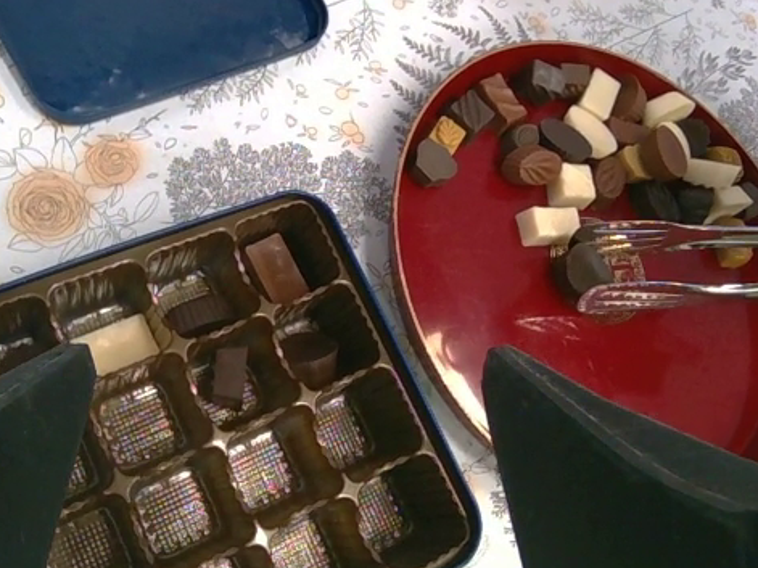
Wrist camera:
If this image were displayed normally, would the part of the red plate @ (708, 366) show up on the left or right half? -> right
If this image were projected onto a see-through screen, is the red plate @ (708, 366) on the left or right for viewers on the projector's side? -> right
